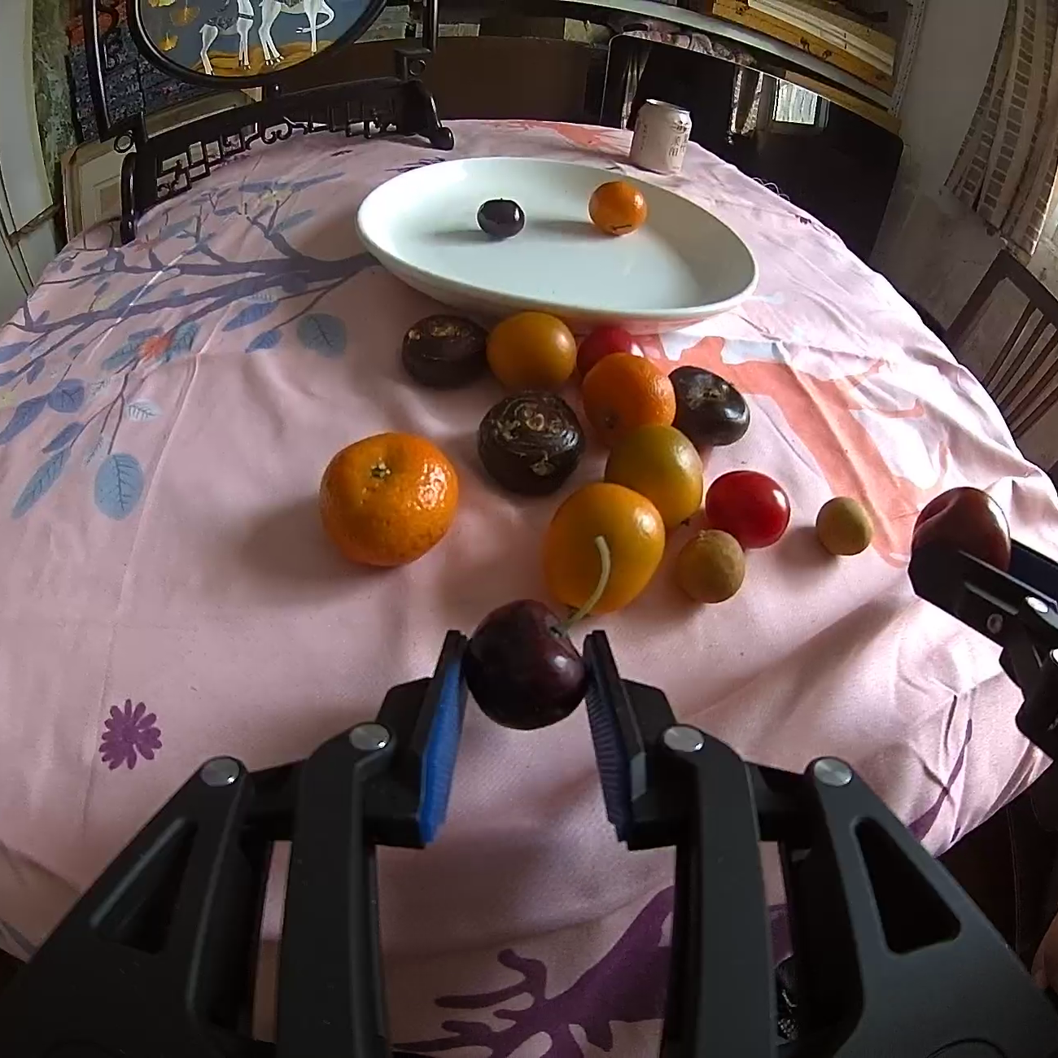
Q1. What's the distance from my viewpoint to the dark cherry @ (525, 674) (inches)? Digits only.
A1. 4.0

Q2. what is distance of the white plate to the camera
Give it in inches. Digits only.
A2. 11.8

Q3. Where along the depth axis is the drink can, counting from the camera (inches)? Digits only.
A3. 17.0

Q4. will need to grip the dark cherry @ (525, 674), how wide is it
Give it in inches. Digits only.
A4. 1.0

